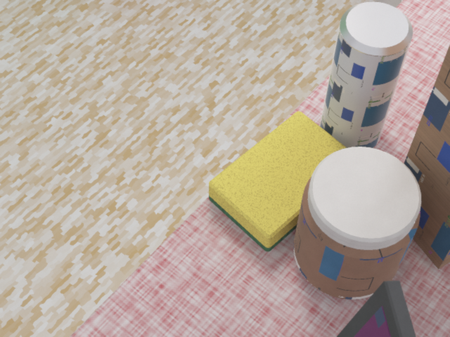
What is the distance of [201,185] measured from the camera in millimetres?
1673

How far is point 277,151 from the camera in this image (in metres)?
0.60

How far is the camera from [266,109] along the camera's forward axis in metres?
1.79

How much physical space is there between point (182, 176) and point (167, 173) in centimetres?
3.5

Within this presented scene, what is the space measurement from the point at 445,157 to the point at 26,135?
4.565 ft

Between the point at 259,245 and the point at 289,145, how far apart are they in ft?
0.28

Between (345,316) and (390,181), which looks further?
(345,316)

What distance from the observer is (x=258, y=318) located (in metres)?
0.55

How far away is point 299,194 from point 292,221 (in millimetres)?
23

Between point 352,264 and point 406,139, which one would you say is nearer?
point 352,264

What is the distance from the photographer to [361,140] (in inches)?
24.06

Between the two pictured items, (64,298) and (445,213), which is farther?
(64,298)

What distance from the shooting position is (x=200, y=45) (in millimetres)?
1900

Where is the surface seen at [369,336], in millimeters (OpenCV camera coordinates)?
(70, 82, 361)

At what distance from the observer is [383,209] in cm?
49.6

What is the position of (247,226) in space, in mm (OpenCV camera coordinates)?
(18, 45, 579)

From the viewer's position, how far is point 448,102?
46.7 centimetres

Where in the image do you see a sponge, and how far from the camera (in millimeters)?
[272, 180], 589 millimeters
